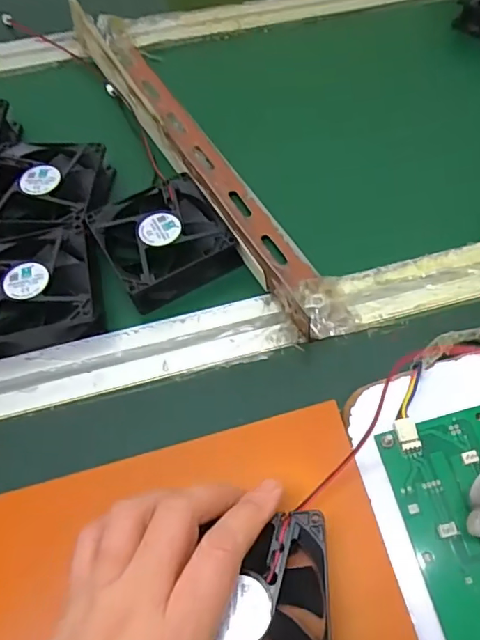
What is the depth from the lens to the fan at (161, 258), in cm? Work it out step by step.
Opposite edges: (113, 268), (217, 214)
True span across the view ≈ 8.2 cm
Span in pixels = √((217 − 113)² + (268 − 214)²) = 117 px
Focal length ≈ 530 px
Distance = focal length × true span ÷ span in pixels = 530 × 8.2 ÷ 117 = 37.1 cm
